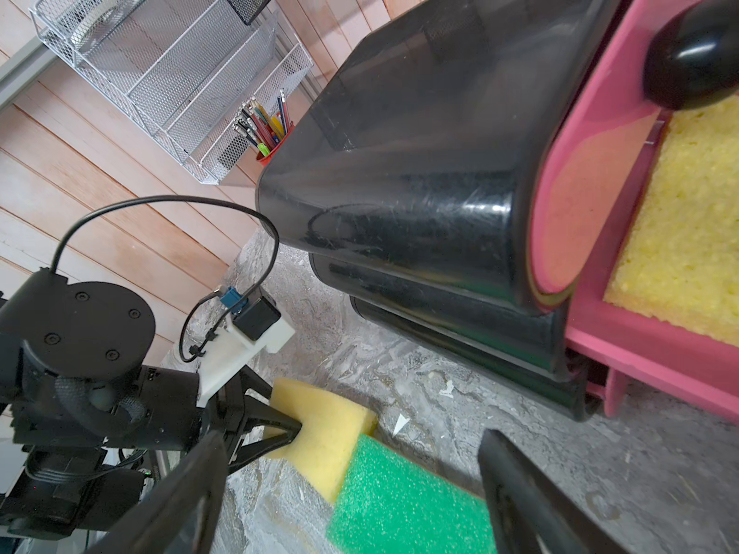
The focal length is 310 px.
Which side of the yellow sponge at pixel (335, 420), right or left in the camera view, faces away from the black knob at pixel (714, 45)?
left

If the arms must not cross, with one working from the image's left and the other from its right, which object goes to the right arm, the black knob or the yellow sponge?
the black knob

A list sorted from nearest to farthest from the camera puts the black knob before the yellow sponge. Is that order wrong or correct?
correct

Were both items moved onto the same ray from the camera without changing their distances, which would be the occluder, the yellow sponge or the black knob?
the black knob

